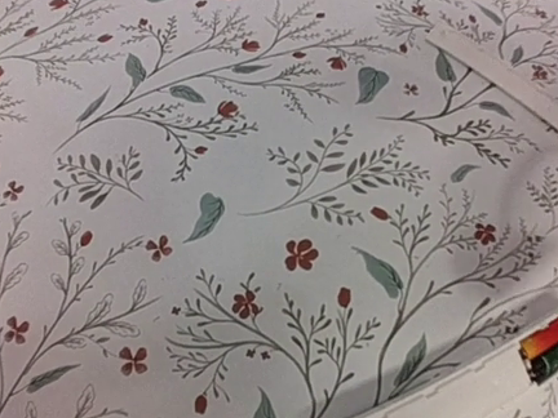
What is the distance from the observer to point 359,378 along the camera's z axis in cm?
18.7

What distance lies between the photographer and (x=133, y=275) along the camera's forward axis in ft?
0.655

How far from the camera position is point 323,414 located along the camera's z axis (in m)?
0.180

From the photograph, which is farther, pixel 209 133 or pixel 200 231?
pixel 209 133

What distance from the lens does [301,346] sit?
0.631 ft

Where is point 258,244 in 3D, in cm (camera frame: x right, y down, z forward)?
(-1.0, 1.7, 21.2)

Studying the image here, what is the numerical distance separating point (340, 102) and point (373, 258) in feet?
0.317

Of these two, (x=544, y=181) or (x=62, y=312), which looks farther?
(x=544, y=181)

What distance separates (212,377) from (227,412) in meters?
0.017

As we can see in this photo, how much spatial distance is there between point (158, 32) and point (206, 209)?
0.435ft

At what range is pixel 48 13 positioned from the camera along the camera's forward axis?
0.270 m

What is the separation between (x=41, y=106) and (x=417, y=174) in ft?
0.736

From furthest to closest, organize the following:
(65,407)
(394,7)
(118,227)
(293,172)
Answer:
(394,7)
(293,172)
(118,227)
(65,407)

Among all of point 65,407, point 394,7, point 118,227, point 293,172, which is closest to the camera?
point 65,407

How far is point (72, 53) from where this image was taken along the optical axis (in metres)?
0.255

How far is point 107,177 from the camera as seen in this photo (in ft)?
0.723

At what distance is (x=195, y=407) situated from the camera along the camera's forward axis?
0.581 feet

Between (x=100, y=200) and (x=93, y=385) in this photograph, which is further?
(x=100, y=200)

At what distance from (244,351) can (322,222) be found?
0.074 metres

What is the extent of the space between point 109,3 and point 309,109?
0.168 m

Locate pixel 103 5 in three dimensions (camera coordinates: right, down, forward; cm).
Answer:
(-12.6, -14.4, 27.6)

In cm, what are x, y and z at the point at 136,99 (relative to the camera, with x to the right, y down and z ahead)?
(-8.3, -6.3, 24.2)

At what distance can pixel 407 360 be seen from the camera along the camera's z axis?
7.58 inches
